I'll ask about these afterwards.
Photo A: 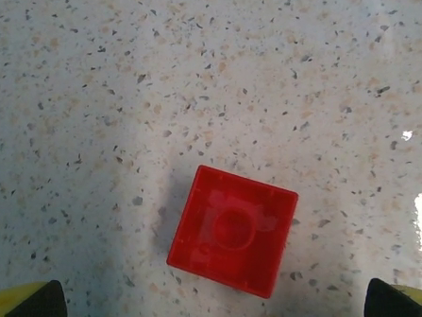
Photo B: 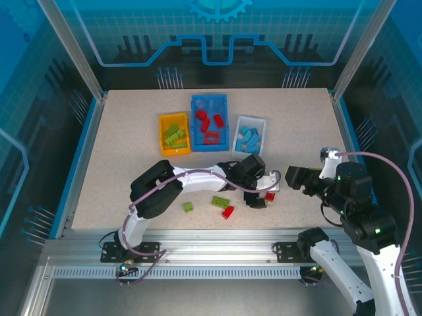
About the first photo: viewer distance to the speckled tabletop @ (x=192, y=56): 15 cm
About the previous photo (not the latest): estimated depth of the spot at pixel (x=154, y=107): 15 cm
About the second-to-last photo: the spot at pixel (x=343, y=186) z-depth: 13 cm
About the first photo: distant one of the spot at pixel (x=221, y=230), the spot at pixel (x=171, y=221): The spot at pixel (x=171, y=221)
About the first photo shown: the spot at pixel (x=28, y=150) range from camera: 15 cm
